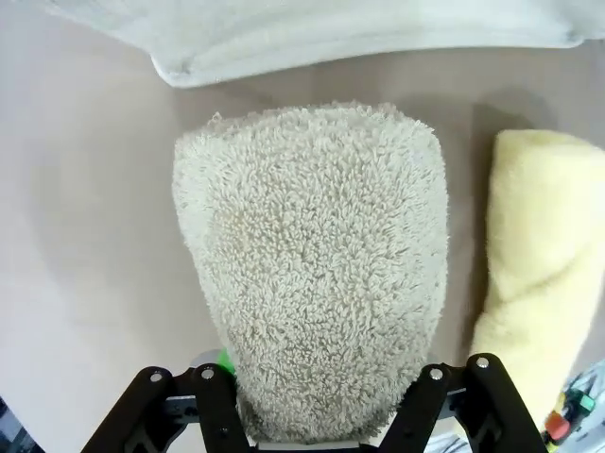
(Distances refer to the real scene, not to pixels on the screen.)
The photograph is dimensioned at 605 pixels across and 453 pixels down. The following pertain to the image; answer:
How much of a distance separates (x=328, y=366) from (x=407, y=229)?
4.1cm

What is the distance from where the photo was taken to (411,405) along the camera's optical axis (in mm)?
83

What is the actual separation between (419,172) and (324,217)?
0.026m

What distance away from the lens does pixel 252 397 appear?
89mm

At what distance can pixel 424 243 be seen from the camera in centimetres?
8.3

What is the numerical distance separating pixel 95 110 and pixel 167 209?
0.240 feet

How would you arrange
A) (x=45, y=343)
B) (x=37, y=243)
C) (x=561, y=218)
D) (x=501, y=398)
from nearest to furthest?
1. (x=501, y=398)
2. (x=561, y=218)
3. (x=37, y=243)
4. (x=45, y=343)

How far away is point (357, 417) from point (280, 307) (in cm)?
4.2

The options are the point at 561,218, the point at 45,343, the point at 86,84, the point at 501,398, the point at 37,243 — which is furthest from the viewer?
the point at 45,343

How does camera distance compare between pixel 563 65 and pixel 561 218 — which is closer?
pixel 561 218

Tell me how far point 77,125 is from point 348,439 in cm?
20.6

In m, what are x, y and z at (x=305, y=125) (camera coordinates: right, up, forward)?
(0.001, 0.025, 0.078)

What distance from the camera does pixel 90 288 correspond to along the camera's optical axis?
7.76 inches

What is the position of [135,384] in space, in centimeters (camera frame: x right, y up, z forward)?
(-5.1, -4.7, 9.0)

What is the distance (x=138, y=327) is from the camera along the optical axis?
0.682 ft

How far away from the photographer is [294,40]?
145mm

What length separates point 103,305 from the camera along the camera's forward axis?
20.2cm

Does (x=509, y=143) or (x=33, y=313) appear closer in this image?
(x=509, y=143)

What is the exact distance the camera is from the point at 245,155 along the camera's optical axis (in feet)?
0.255

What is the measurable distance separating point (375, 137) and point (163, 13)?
0.218ft

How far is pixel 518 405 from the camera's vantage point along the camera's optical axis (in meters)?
0.074

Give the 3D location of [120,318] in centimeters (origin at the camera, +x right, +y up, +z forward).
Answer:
(-12.3, -5.9, 20.5)

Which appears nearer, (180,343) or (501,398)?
(501,398)
